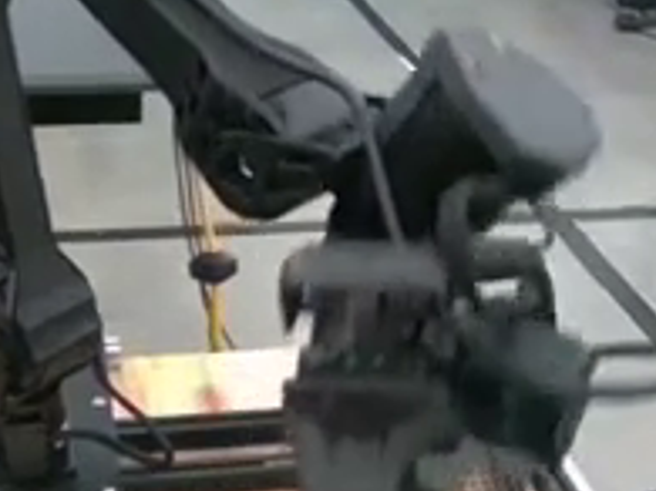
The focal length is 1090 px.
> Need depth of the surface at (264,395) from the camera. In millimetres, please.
It's about 867 millimetres away.
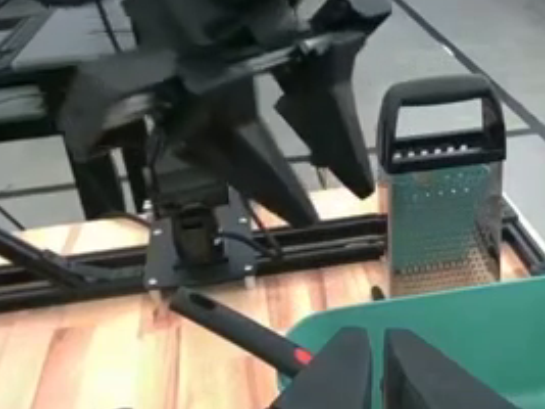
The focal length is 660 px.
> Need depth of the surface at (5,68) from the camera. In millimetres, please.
It's about 1253 millimetres away.
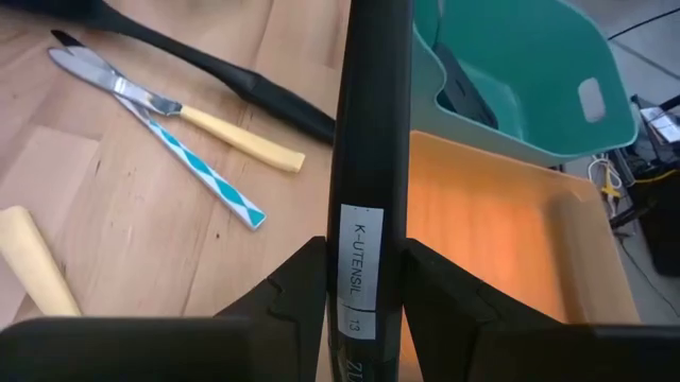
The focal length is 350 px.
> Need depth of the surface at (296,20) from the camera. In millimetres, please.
It's about 385 millimetres away.
